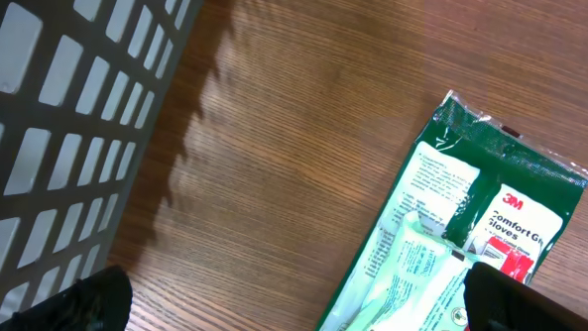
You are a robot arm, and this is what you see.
[request] Out of the spot at pixel (87, 310) and the spot at pixel (281, 101), which one is the farther away? Reply in plain English.
[reply] The spot at pixel (281, 101) is further.
[request] Out of the spot at pixel (268, 154) and the spot at pixel (67, 330), which one is the farther away? Reply in plain English.
[reply] The spot at pixel (268, 154) is further.
[request] Out of the spot at pixel (86, 225) and the spot at pixel (556, 254), which one is the farther away? Reply in plain English.
[reply] The spot at pixel (556, 254) is further.
[request] What's the camera's distance to the spot at pixel (359, 328)? Reply in plain English.
[reply] Estimated at 24.0 cm.
